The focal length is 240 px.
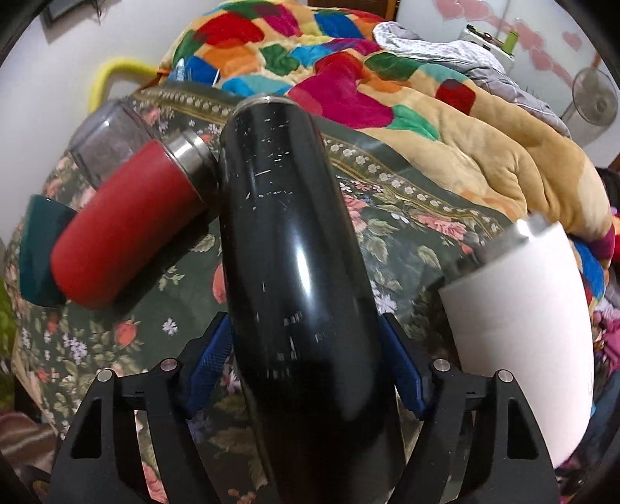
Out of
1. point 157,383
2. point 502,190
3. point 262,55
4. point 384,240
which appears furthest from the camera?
point 262,55

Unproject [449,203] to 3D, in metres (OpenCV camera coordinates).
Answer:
(0.189, -0.068, 0.262)

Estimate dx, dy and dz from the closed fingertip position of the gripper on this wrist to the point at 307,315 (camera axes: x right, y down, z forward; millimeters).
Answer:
(0, -19, -57)

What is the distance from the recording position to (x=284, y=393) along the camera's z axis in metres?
0.07

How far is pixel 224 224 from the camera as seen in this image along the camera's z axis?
0.10m

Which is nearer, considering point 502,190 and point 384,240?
point 384,240

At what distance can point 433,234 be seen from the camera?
153 mm

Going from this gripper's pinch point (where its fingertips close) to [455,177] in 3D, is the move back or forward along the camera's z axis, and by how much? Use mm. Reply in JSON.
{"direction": "forward", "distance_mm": 151}

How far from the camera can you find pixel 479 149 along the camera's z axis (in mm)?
294

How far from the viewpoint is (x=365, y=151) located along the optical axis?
0.28 metres

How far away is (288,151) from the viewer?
9.4 centimetres

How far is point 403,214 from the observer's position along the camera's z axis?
161mm

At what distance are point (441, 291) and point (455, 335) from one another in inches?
1.01

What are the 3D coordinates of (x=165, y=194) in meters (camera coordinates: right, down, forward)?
(-0.074, -0.033, 0.111)

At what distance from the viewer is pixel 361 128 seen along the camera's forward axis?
303 millimetres

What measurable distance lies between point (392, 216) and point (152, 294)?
0.17 m

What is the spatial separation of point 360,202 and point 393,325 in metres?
0.09

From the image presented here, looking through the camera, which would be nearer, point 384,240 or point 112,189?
point 112,189

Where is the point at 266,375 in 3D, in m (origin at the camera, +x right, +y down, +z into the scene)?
(-0.011, 0.038, 0.069)

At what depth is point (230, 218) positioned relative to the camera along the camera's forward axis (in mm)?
93

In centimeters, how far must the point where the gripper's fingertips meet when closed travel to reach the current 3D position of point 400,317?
5.7

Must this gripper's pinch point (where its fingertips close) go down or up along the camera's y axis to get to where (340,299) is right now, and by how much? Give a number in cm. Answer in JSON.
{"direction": "up", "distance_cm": 2.3}

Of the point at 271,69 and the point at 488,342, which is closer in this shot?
the point at 488,342

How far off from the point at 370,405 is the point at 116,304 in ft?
0.58

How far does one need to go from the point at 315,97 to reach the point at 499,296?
1.154 ft

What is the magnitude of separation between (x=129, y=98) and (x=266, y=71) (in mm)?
388

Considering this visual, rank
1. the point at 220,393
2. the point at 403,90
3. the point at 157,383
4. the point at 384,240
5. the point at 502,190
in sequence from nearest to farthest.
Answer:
1. the point at 157,383
2. the point at 220,393
3. the point at 384,240
4. the point at 502,190
5. the point at 403,90
